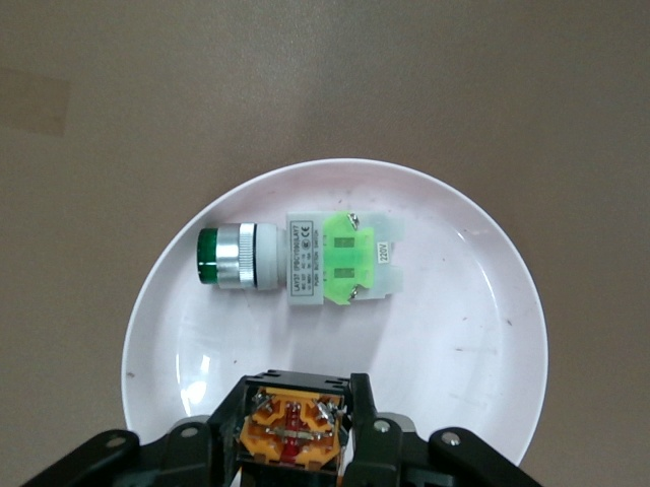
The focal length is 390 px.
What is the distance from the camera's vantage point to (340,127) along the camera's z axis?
17.9cm

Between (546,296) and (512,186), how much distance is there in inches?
2.32

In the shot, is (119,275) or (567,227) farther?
(567,227)

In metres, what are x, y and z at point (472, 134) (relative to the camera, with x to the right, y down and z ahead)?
(0.069, -0.054, 0.187)

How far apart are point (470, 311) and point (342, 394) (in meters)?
0.084

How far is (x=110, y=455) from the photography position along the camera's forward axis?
10.3 centimetres

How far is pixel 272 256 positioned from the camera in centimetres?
15.6

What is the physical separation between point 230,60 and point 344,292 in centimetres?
11.3

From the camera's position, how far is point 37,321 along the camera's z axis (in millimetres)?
170

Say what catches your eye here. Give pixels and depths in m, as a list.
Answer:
- white plate [477, 336]: 0.191 m
- orange switch [296, 431]: 0.130 m

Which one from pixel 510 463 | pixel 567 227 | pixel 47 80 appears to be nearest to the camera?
pixel 510 463

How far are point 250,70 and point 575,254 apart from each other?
0.593 ft

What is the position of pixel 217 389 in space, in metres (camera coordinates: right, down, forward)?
(-0.050, 0.064, 0.179)

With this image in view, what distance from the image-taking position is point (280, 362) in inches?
7.16

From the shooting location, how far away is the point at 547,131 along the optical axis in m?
0.191

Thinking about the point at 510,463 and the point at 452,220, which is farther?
the point at 452,220

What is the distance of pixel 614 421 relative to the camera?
8.17 inches

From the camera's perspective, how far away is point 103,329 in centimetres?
17.4
